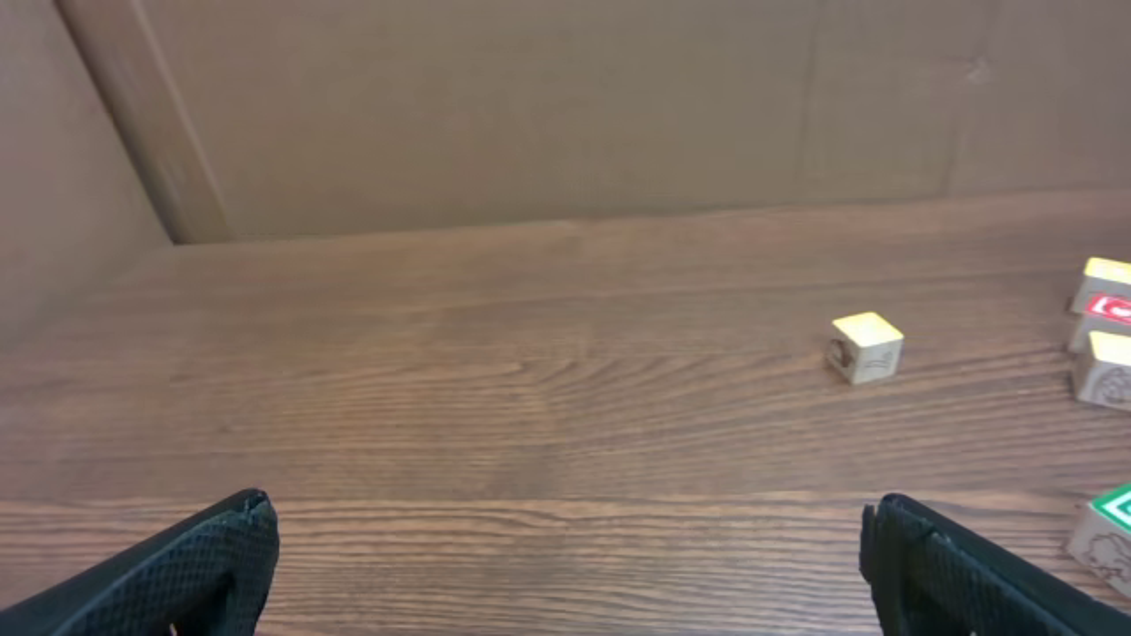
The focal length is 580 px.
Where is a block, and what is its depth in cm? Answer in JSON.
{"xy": [866, 345], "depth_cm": 34.0}
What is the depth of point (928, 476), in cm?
29.1
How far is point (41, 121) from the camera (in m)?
0.57
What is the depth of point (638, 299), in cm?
46.4
